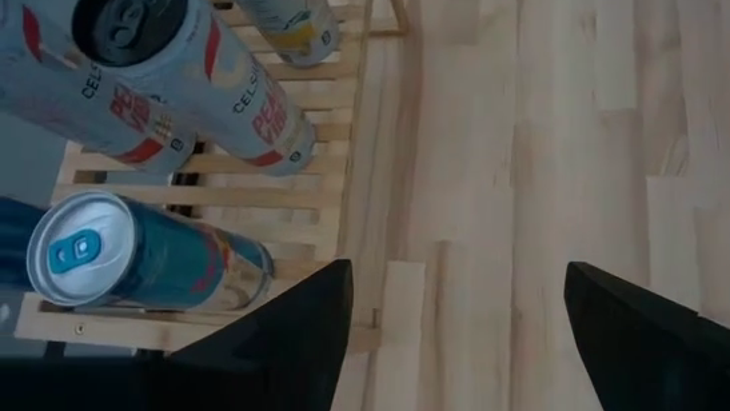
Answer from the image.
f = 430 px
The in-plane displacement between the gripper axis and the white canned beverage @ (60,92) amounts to 21.3 centimeters left and 3.7 centimeters up.
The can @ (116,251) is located 15.8 centimeters from the end effector's fingertips.
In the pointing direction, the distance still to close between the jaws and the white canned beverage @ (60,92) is 14.5 centimeters.
